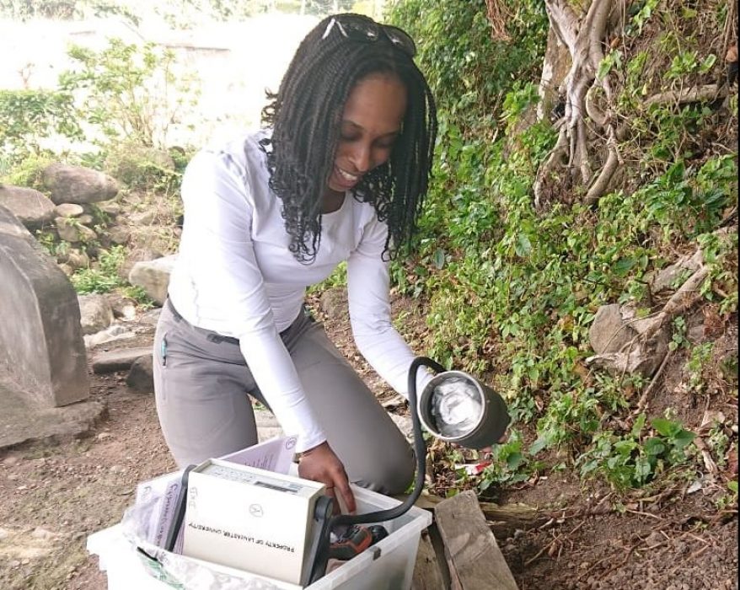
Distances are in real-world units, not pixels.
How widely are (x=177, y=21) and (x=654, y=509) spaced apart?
11883 millimetres

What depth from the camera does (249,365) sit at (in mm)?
1770

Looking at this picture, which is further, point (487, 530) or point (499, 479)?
point (499, 479)

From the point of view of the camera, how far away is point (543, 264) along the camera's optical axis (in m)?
3.06

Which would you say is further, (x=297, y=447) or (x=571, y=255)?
(x=571, y=255)

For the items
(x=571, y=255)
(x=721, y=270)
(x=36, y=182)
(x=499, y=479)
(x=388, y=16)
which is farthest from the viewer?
(x=36, y=182)

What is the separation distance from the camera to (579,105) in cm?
307

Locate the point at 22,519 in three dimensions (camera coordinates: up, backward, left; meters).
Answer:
(-0.96, -2.92, 1.49)

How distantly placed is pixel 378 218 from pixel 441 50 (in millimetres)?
3106

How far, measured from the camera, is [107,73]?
9773mm

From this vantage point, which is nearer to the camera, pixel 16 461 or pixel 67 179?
pixel 16 461

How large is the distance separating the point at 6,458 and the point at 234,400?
2.07 metres

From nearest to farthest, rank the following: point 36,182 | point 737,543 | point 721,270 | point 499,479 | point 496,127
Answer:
point 737,543, point 721,270, point 499,479, point 496,127, point 36,182

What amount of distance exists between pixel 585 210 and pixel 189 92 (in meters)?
8.77

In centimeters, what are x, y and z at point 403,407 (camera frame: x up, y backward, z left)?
(-57, -346, -17)

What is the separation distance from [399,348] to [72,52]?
31.2 feet

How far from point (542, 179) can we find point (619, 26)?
0.73 meters

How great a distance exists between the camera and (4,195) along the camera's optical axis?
7695 millimetres

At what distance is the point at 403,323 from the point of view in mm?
4367

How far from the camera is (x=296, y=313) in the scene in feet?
7.06

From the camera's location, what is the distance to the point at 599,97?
2961 millimetres

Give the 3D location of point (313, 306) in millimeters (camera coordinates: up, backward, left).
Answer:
(-95, -5668, 473)

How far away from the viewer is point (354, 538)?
1523 mm
